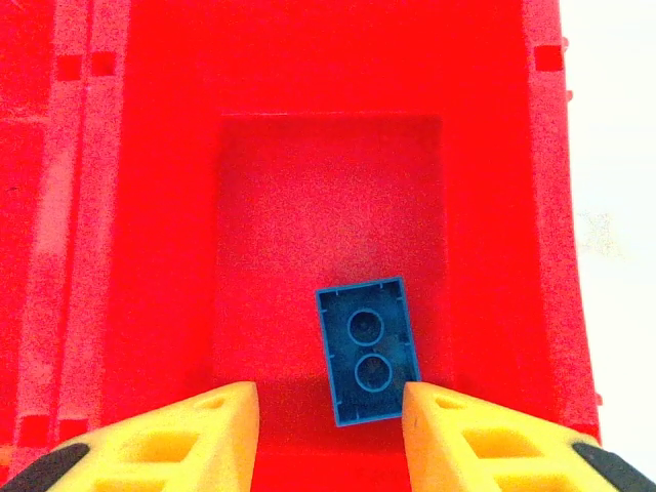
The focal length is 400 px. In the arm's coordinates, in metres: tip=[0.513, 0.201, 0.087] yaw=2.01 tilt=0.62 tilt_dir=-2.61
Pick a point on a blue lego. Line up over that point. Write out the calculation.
Blue lego: at (365, 320)
Where the gripper would land: (338, 373)
Error right in the image ≈ 0.010 m
Error up in the image ≈ 0.019 m
Image right, in the arm's axes = (cos(yaw), sin(yaw)) = (cos(2.01), sin(2.01)) = (-0.425, 0.905)
Image up, in the arm's axes = (-sin(yaw), cos(yaw)) = (-0.905, -0.425)
Move = error right × image right + error up × image up = 0.010 × (-0.425, 0.905) + 0.019 × (-0.905, -0.425) = (-0.021, 0.001) m
Target = tip + move = (0.513, 0.201) + (-0.021, 0.001) = (0.492, 0.202) m
Distance to move = √((-0.021)² + 0.001²) = 0.021 m
Lined up to begin with (within 0.02 m)? 0.021 ≥ 0.02, so no
